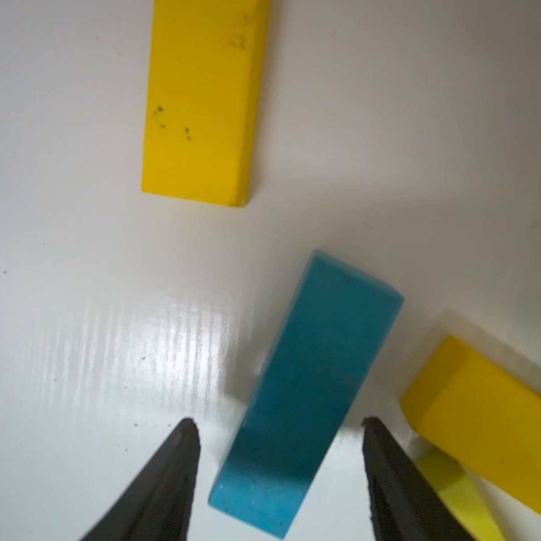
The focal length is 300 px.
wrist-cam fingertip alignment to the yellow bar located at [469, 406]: 62 mm right / 7 mm up.
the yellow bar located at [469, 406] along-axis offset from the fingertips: 6 mm.
